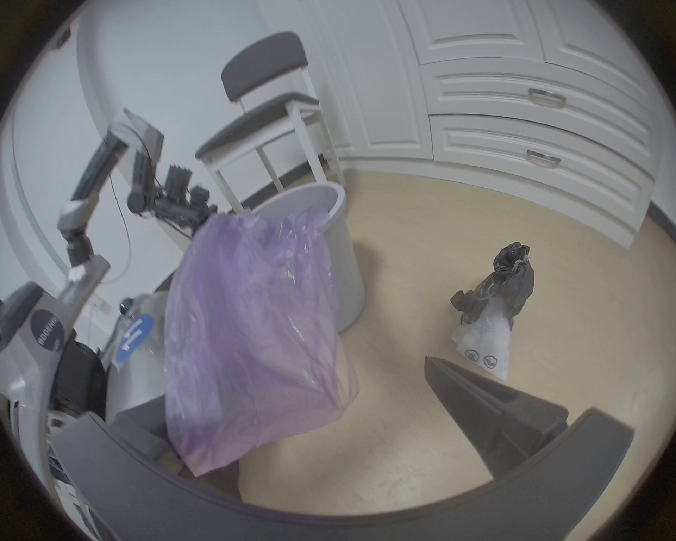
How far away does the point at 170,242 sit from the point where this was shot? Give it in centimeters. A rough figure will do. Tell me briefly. The depth of the point at 170,242 is 80 centimeters.
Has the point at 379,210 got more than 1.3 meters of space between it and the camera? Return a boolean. False
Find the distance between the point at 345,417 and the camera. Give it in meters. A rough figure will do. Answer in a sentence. The camera sees the point at 345,417 at a depth of 0.25 meters.
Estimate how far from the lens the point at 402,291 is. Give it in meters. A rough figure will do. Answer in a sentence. From where the picture was taken, the point at 402,291 is about 0.39 meters away.
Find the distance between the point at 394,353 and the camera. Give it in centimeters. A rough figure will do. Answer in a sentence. The camera sees the point at 394,353 at a depth of 30 centimeters.
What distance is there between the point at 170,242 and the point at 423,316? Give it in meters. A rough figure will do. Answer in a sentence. The direct distance between the point at 170,242 and the point at 423,316 works out to 1.24 meters.
